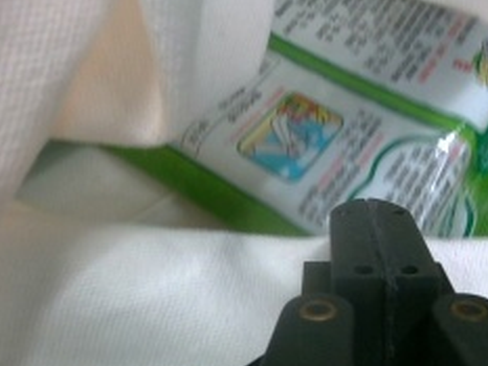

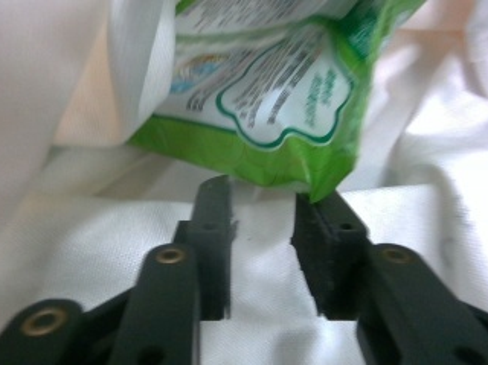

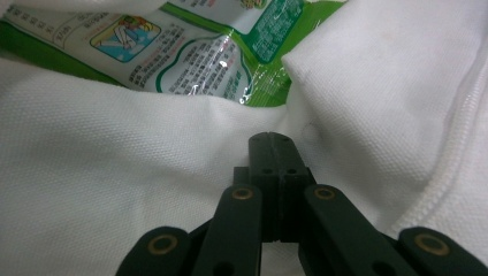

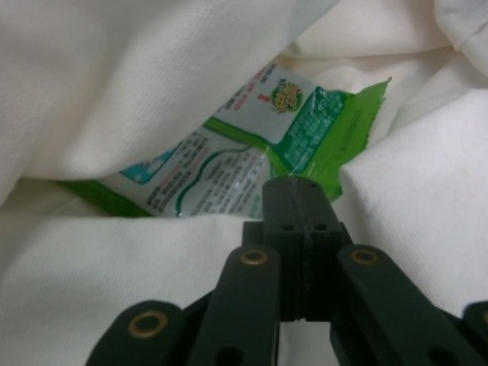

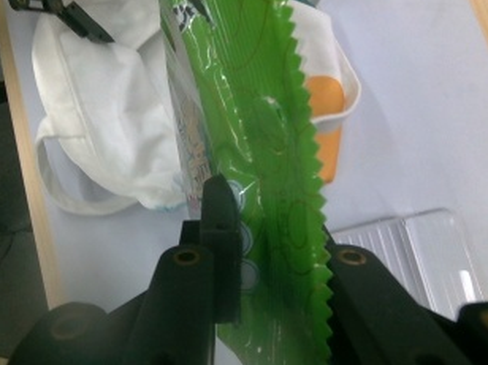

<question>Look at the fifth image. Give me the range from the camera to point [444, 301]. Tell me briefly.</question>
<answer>Around 350 mm.</answer>
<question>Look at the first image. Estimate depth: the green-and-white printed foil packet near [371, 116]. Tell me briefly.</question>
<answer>131 mm or so.</answer>
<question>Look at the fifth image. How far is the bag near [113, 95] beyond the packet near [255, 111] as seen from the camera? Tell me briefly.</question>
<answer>213 mm.</answer>
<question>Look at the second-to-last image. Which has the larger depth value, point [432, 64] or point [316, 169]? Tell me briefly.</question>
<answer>Point [432, 64] is more distant.</answer>
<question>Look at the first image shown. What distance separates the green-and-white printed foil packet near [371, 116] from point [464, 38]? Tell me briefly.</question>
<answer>That's roughly 42 mm.</answer>
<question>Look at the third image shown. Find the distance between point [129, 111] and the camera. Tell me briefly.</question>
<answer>Maybe 90 mm.</answer>
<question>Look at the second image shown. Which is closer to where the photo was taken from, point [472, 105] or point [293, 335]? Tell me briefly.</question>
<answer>Point [293, 335].</answer>
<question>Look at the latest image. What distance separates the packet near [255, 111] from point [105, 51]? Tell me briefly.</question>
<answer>The distance is about 268 mm.</answer>
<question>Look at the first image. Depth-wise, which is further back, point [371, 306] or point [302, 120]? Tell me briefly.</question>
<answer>Farther: point [302, 120]</answer>
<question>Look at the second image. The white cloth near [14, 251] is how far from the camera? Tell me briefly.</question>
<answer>About 112 mm from the camera.</answer>
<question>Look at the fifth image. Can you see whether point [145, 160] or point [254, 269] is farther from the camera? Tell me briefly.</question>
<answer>Point [145, 160] is farther.</answer>
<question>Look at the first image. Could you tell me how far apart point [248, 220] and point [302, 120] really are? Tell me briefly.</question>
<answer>Roughly 34 mm.</answer>
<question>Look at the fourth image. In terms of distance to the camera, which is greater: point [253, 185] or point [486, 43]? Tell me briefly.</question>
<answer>Point [486, 43] is deeper.</answer>
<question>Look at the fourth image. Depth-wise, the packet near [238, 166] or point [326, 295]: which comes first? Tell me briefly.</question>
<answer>Point [326, 295] is closer.</answer>
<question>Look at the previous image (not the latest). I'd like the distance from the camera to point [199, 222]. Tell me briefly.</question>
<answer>The depth is 117 mm.</answer>
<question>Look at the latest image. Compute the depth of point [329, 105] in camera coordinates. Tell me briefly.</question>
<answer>I'd estimate 328 mm.</answer>
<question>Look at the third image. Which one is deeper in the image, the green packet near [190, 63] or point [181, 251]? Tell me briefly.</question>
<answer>Farther: the green packet near [190, 63]</answer>
